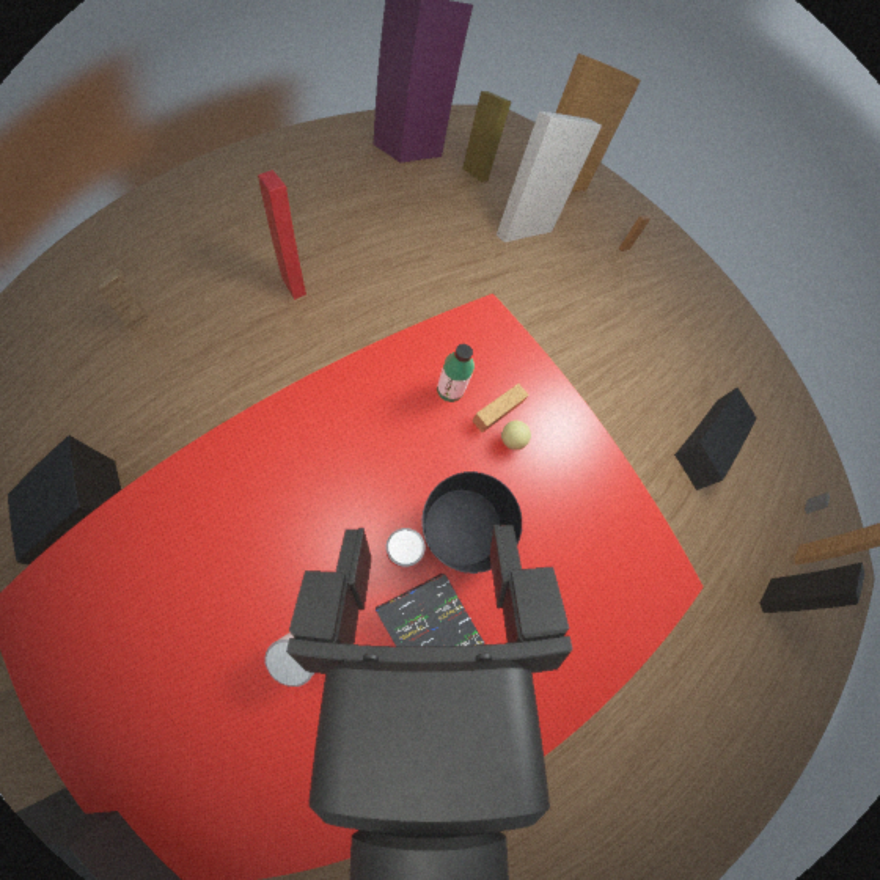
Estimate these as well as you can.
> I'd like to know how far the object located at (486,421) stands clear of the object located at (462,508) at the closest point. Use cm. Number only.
10.9
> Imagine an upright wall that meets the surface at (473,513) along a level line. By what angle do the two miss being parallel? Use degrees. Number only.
90
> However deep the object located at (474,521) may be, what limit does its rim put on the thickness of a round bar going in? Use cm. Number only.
15.9
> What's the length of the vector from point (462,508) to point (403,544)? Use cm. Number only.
18.7
